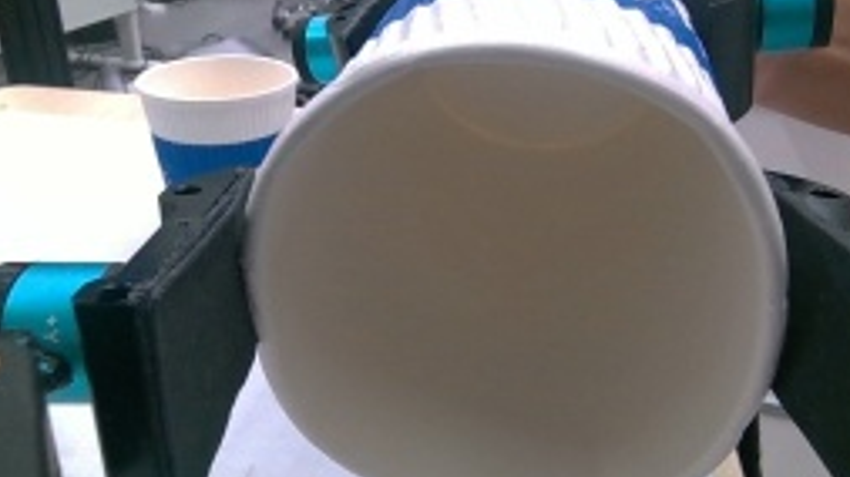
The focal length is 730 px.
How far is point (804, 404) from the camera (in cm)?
8.0
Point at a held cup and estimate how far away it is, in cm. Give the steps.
Position in the image: (216, 115)
Edges: (149, 129), (293, 93)
Apparent size = sqrt((293 - 149)^2 + (129 - 93)^2) = 148 px
Actual size: about 7.0 cm
Distance from the camera = focal length * actual size / apparent size = 730 * 7.0 / 148 = 34.5 cm
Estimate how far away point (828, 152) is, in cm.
238.1
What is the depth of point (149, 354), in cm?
6.8
